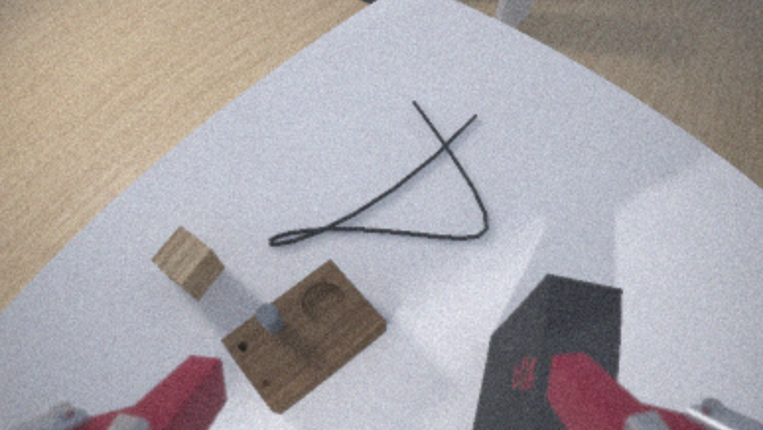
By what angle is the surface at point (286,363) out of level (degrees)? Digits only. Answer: 0
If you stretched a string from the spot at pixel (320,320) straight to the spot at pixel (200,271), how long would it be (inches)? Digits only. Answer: 3
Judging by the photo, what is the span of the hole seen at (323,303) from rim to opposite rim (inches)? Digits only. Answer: 1
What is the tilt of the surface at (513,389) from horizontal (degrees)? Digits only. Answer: 90
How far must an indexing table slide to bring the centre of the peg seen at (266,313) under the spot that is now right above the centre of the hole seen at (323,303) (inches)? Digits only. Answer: 1
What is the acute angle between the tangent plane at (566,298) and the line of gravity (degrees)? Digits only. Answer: 90
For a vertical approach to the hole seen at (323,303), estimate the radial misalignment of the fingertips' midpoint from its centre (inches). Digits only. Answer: 3
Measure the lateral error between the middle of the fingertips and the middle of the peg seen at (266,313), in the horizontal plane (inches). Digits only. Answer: 3
